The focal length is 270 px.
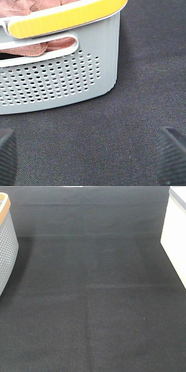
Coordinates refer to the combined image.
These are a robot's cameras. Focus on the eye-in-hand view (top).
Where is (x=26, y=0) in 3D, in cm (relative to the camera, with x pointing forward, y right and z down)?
(43.7, -10.9, -15.4)

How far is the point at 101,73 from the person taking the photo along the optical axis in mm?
391

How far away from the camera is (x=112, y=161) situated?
375 mm

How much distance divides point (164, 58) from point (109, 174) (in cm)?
23.1

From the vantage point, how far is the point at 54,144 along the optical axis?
39.5 centimetres

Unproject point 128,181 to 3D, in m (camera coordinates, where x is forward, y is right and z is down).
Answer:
(0.359, 0.046, 0.114)

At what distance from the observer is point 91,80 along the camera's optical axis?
396 mm

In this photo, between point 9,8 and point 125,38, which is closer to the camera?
point 9,8

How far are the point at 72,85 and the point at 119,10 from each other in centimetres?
13.5

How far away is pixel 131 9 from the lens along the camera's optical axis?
57.1cm

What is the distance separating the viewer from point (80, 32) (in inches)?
12.27

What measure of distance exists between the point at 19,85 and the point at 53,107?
75 mm

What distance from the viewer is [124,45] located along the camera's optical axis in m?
0.51

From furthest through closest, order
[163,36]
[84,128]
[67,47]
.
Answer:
1. [163,36]
2. [84,128]
3. [67,47]

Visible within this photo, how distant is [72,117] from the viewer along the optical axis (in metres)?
0.42

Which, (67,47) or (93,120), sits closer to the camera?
(67,47)

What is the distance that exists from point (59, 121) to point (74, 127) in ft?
0.09
